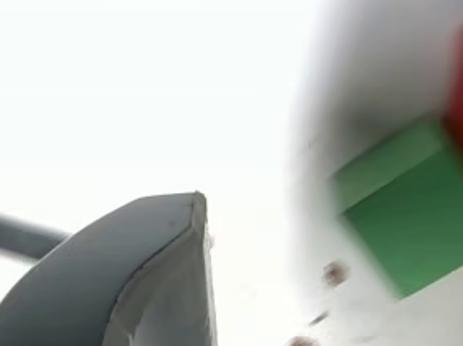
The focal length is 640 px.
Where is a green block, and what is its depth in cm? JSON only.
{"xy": [408, 194], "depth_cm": 20.3}
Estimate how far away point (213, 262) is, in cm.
26.5
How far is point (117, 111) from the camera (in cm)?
24.1
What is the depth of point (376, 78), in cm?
22.3
